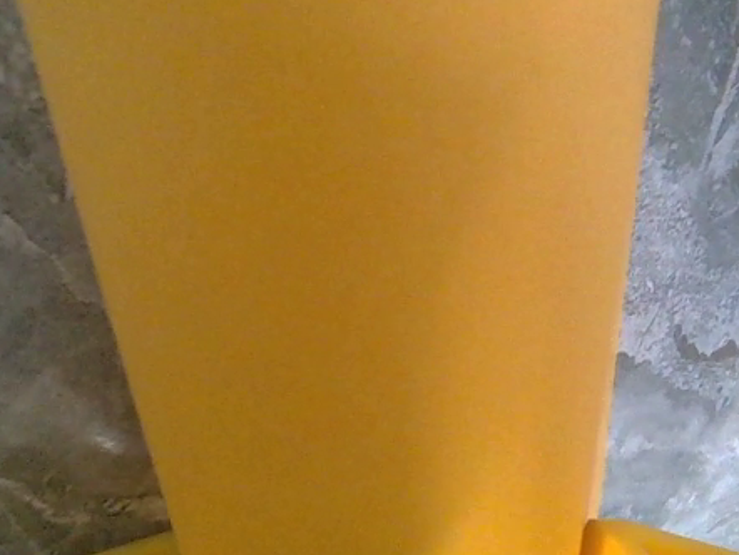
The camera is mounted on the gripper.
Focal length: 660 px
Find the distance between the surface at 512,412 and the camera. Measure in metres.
approx. 0.071 m
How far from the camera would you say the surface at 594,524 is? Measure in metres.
approx. 0.085 m
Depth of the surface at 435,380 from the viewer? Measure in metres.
approx. 0.066 m
